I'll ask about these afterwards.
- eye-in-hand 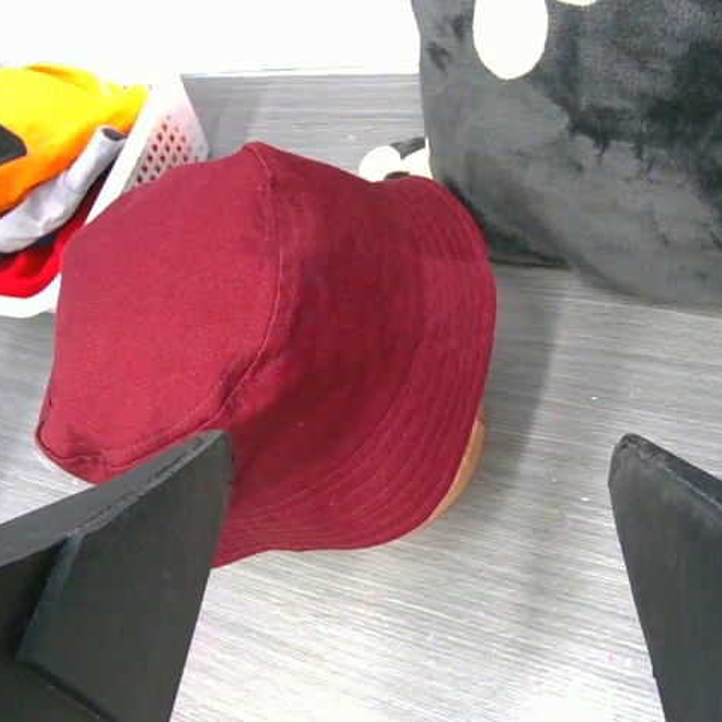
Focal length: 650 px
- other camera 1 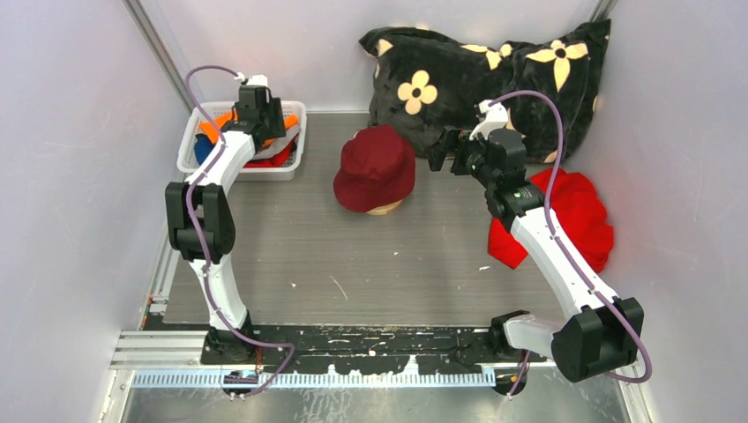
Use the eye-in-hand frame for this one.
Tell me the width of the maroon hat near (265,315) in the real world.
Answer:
7.5 inches.
